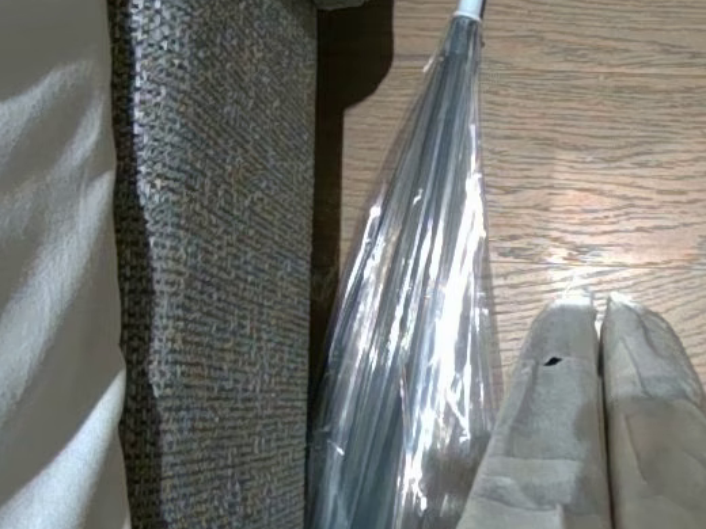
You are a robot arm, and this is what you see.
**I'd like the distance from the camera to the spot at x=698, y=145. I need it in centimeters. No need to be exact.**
~58 centimeters

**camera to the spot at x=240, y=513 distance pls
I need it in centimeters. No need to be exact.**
~38 centimeters

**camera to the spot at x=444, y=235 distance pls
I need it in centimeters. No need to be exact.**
~57 centimeters

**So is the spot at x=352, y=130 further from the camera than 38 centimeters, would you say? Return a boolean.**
true

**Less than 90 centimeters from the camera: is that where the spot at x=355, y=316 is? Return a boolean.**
true

